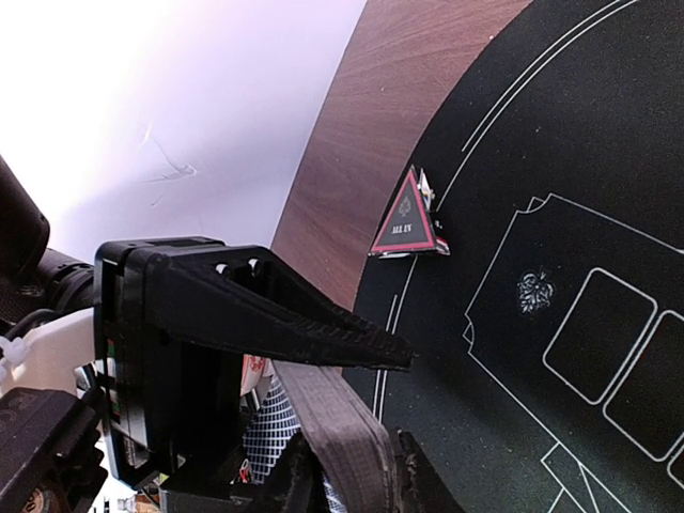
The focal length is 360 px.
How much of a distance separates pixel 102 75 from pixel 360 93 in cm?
34.8

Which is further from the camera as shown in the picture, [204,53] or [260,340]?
[204,53]

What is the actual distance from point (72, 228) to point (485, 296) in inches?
21.63

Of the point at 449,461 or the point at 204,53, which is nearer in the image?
the point at 449,461

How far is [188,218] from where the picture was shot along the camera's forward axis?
492 millimetres

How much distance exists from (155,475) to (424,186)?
0.705ft

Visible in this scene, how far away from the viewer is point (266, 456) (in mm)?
103

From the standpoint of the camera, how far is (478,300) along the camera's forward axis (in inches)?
6.76

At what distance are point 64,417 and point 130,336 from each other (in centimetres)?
3.8

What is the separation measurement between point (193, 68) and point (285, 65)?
12.5 cm

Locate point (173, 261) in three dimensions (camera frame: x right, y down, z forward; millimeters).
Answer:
(-48, 2, 93)

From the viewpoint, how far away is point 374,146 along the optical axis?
0.988ft

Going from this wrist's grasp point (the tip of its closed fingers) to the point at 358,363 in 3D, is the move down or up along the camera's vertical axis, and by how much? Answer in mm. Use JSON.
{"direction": "up", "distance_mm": 23}

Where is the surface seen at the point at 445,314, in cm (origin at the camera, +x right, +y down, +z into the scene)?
(5.3, 3.3, 18.9)

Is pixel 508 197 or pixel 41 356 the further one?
pixel 508 197

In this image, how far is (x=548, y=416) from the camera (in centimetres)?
12.2

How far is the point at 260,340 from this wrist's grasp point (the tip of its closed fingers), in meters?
0.040

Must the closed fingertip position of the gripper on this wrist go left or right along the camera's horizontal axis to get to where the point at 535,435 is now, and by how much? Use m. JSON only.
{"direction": "right", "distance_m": 0.077}

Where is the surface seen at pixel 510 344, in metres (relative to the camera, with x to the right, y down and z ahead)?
(0.074, 0.041, 0.149)

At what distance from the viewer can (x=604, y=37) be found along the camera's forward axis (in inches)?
4.93

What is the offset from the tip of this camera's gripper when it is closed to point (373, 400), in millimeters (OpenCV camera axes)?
(15, 40, 130)

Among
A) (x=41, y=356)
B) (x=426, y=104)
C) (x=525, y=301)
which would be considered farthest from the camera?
(x=426, y=104)

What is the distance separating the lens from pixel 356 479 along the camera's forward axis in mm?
68

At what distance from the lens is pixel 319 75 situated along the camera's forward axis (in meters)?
0.461

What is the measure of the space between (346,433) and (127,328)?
73mm

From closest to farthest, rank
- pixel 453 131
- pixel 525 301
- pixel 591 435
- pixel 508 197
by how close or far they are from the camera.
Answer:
1. pixel 591 435
2. pixel 525 301
3. pixel 508 197
4. pixel 453 131

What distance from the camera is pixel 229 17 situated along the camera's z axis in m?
0.400
